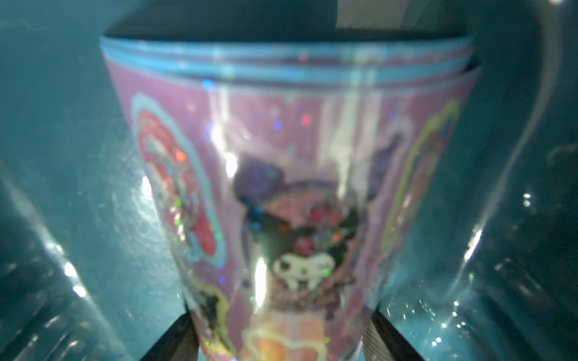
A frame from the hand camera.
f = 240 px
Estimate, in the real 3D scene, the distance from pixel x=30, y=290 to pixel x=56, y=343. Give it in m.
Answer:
Approx. 0.026 metres
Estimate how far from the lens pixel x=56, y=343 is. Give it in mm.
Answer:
Approx. 89 millimetres
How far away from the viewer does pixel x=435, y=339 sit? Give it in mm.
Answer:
Approx. 104 millimetres
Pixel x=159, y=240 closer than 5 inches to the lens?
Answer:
Yes
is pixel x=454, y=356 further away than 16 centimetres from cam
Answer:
No
